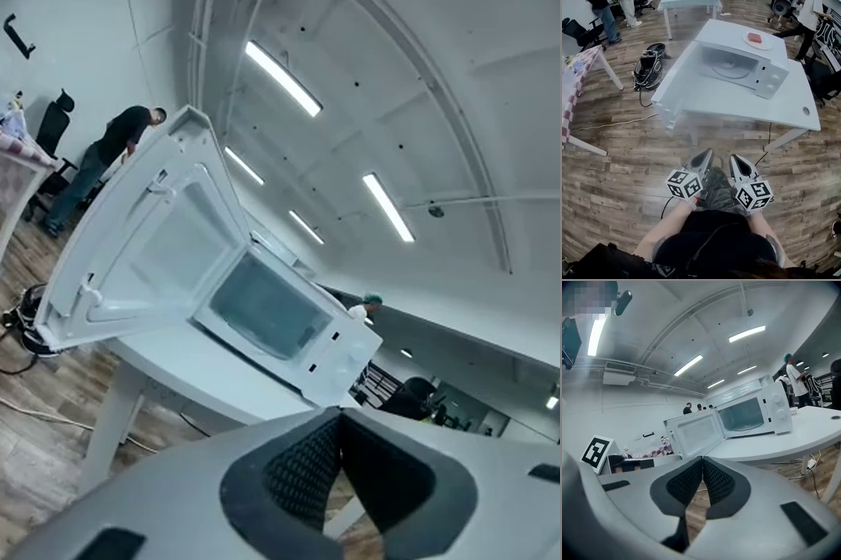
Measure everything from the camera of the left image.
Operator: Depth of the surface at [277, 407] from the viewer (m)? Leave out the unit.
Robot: 0.37
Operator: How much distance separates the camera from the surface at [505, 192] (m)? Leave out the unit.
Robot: 1.43
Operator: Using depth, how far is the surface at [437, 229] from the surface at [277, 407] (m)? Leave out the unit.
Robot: 3.58
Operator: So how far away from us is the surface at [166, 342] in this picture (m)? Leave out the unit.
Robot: 0.35
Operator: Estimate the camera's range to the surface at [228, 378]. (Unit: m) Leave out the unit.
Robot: 0.38
